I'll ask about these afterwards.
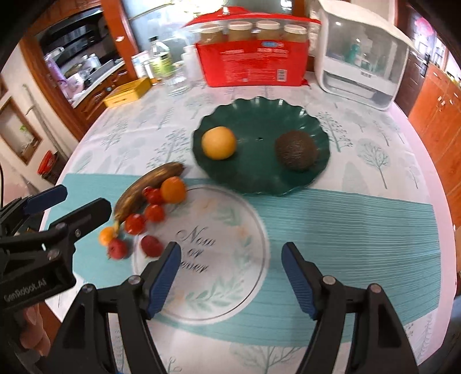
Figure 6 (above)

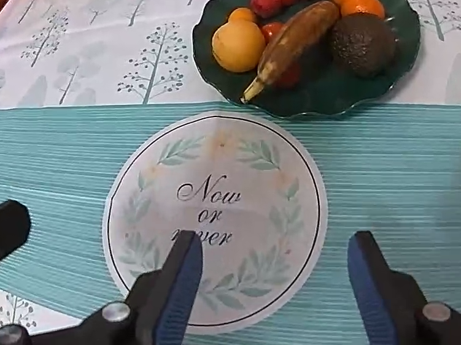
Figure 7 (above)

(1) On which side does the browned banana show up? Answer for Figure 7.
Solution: right
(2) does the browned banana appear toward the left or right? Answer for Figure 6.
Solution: left
